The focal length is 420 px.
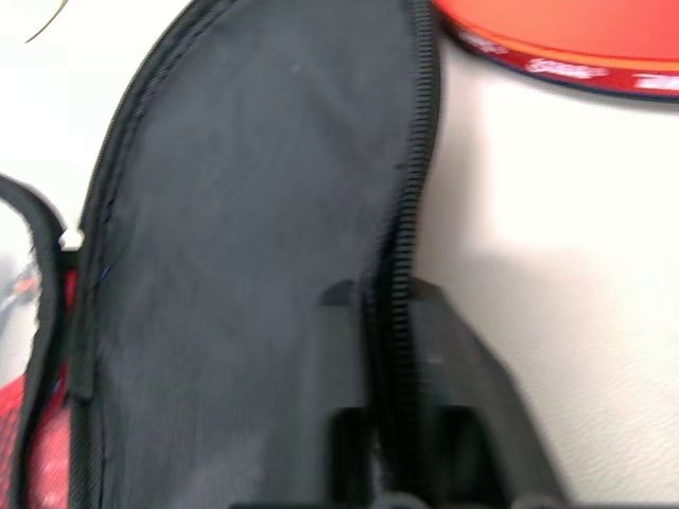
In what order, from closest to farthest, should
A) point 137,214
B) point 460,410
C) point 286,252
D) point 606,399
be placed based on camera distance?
point 460,410 < point 606,399 < point 286,252 < point 137,214

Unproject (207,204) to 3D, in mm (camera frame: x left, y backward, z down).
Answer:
(47, -157, -19)

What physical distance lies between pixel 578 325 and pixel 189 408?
0.111 m

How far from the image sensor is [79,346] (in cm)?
16.1

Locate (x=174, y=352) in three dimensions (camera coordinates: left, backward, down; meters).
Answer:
(0.054, -0.141, 0.033)

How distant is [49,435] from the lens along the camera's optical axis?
0.149m

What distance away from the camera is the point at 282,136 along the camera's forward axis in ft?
0.484

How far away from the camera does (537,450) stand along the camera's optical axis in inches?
2.37

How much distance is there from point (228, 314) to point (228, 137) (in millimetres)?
71

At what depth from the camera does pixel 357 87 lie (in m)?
0.133

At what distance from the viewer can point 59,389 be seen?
0.158m

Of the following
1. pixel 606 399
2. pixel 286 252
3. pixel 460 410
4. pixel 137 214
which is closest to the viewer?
pixel 460 410

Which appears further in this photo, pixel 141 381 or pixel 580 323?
pixel 141 381

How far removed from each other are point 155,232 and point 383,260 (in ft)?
0.381

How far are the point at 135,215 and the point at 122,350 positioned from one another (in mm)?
57

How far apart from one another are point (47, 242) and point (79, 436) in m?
0.089

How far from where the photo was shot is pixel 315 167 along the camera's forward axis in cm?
13.6

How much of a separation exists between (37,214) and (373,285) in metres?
0.187

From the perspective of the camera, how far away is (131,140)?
190mm

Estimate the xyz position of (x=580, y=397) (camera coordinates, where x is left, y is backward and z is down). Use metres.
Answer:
(-0.055, -0.093, 0.032)

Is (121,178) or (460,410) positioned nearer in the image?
(460,410)

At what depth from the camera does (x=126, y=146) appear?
0.624 feet

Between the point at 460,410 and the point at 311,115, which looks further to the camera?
the point at 311,115
